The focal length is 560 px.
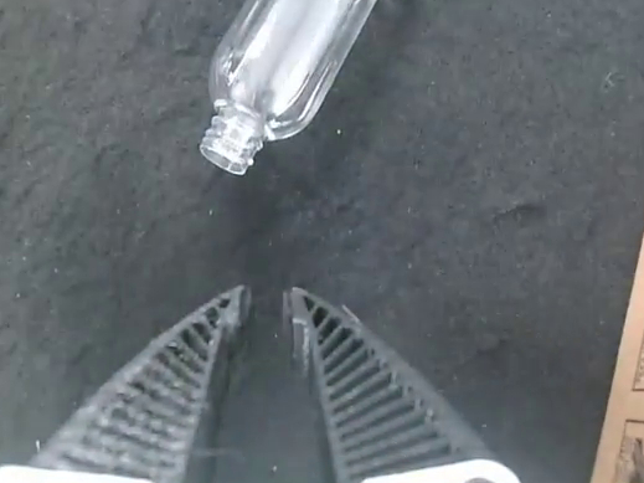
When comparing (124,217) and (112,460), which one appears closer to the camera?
(112,460)

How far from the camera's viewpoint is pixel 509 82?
0.221 meters

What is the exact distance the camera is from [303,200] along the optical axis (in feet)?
0.699

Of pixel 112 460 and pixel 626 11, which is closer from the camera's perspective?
pixel 112 460

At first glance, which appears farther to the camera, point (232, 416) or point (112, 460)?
point (232, 416)

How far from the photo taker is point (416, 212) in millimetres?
210

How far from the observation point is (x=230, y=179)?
0.216 meters

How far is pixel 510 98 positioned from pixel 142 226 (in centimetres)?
15.0

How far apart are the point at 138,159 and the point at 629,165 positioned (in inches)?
7.30

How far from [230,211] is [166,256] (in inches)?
1.14

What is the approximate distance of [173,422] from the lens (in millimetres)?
92

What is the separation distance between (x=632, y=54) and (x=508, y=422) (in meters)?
0.148

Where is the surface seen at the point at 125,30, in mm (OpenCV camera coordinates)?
(-83, -89, 234)

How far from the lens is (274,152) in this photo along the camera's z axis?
21.8cm

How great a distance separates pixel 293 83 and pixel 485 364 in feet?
0.386

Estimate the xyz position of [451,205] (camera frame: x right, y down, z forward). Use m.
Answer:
(0.048, -0.013, 0.210)

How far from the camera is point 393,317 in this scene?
0.660 ft

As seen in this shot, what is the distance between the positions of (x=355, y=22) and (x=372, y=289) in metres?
0.100

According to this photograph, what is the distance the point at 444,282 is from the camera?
0.204 m

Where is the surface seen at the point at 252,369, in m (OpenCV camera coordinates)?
(-0.025, 0.045, 0.198)

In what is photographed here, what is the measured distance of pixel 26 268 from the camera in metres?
0.211
